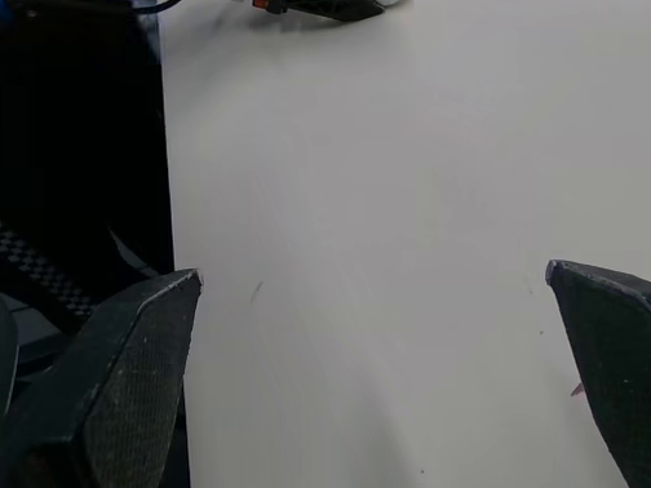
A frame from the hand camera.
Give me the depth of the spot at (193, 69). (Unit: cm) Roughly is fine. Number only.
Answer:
40
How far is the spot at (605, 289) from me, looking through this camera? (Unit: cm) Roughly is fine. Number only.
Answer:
8
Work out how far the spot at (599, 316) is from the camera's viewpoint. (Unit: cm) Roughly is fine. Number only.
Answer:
8
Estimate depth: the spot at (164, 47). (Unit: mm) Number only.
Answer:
430
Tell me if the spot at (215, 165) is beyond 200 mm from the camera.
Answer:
Yep
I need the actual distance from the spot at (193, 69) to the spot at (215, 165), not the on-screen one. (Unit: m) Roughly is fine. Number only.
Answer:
0.12
